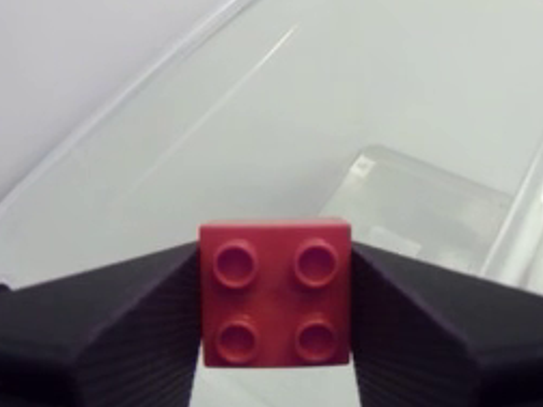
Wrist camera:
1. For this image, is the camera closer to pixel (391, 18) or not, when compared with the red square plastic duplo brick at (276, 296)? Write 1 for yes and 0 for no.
0
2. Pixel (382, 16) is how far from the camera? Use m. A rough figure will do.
0.30m
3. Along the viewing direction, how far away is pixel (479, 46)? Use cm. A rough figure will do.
27cm
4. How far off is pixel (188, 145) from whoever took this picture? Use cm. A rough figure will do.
23cm
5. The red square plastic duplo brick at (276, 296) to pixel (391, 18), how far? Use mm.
254mm
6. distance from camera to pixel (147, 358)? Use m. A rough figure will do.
0.07m
